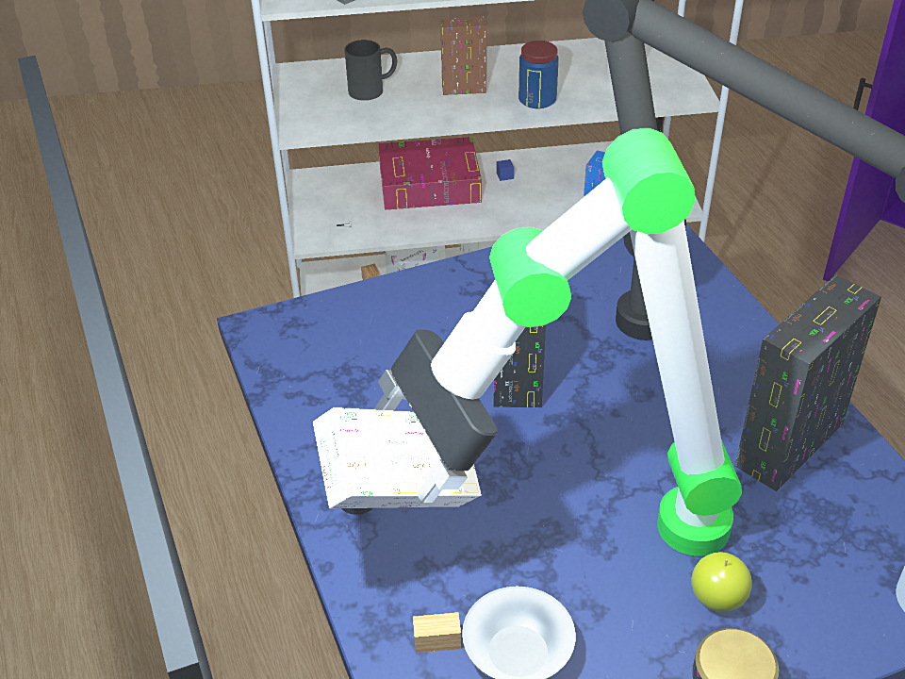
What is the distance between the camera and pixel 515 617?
4.186ft

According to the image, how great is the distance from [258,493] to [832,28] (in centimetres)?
239.5

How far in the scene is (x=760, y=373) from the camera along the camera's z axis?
1330 millimetres

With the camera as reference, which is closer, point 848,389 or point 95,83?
point 848,389

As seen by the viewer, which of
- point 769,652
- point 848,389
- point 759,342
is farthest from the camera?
point 759,342

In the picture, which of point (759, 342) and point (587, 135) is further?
point (587, 135)

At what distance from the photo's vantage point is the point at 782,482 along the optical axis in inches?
55.70

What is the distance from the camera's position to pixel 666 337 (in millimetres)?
1126

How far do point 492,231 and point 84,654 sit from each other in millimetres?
1131

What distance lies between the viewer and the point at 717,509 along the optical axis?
1297 mm

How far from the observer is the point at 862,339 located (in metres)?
1.37

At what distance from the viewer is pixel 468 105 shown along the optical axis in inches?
90.06

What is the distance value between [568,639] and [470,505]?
0.23 metres

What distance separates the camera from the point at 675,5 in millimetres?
3459

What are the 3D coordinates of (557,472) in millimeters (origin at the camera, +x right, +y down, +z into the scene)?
(130, 165, 1441)

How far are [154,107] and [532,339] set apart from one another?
7.293 feet

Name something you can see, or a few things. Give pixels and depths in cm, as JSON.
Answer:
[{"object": "block", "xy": [436, 632], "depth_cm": 123.9}]

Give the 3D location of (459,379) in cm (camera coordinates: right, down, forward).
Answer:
(0.7, 3.9, 112.4)
